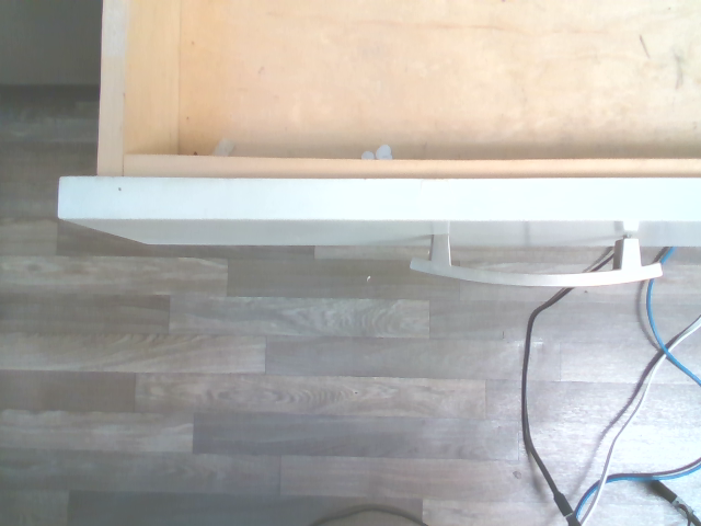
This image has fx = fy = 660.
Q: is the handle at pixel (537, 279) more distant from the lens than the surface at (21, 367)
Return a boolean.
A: False
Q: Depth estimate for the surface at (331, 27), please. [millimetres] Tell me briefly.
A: Approximately 414 mm.
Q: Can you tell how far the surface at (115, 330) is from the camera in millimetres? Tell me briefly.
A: About 1129 mm from the camera.
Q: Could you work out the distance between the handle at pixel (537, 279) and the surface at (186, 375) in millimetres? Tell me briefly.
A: Around 865 mm.
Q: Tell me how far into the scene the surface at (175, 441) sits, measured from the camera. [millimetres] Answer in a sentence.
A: The depth is 1110 mm.
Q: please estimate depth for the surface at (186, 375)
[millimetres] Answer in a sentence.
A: It's 1116 mm away.
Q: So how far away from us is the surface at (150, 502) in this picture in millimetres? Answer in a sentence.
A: I'd say 1109 mm.
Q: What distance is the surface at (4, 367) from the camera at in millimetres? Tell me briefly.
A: Depth: 1138 mm.
